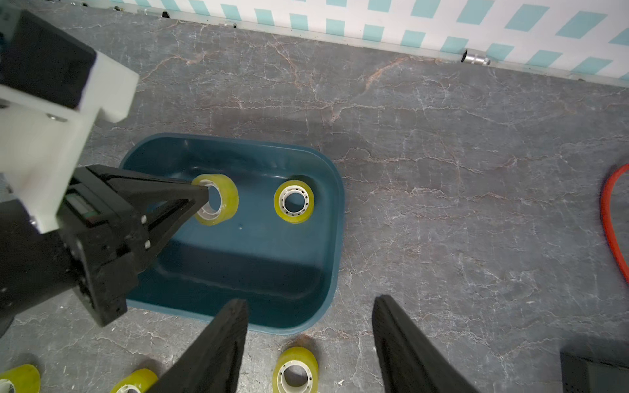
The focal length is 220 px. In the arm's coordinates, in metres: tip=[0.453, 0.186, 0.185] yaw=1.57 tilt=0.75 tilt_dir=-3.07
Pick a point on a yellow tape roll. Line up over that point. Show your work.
Yellow tape roll: at (295, 356)
Spot straight below the gripper: (320, 283)
Gap right in the image ~ -0.026 m
Gap up in the image ~ -0.069 m
Image right, in the arm's axes = (cos(yaw), sin(yaw)) = (cos(1.57), sin(1.57)) = (0.001, 1.000)
Image up, in the arm's axes = (-sin(yaw), cos(yaw)) = (-1.000, 0.001)
Move = gap right * image right + gap up * image up = -0.026 * (0.001, 1.000) + (-0.069) * (-1.000, 0.001) = (0.069, -0.026) m
New position = tip + move = (0.453, 0.186) + (0.069, -0.026) = (0.522, 0.160) m
Length of the move = sqrt(0.069**2 + (-0.026)**2) = 0.074 m
Lined up before the move (within 0.02 m)? 0.074 >= 0.02, so no
